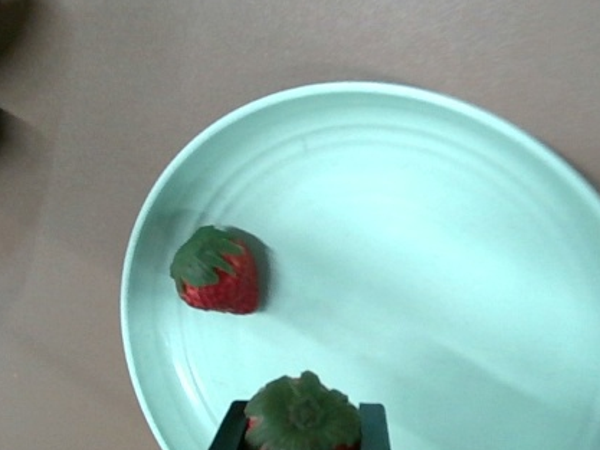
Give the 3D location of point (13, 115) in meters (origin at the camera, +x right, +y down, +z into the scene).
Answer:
(-0.130, -0.050, 0.265)

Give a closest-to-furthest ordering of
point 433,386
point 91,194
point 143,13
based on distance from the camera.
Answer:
point 433,386
point 143,13
point 91,194

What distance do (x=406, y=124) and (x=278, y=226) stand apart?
66mm

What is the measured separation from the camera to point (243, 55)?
0.700 feet

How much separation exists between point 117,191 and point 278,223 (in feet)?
0.267

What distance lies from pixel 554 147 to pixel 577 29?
3.6cm

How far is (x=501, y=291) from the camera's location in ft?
0.614

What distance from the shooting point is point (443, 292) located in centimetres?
19.7

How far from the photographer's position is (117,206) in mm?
254

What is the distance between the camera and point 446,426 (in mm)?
207

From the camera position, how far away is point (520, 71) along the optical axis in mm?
175

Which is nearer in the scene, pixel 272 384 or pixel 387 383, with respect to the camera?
pixel 272 384

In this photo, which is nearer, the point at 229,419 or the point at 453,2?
the point at 229,419

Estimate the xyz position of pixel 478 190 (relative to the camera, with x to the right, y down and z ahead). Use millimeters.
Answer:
(59, -11, 180)

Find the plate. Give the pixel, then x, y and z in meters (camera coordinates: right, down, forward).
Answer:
(481, 266), at (0.063, 0.014, 0.189)

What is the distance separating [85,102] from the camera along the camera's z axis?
0.813ft

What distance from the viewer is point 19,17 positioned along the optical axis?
0.251 m

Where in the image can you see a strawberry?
(302, 439)

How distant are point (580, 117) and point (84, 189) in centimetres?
20.7
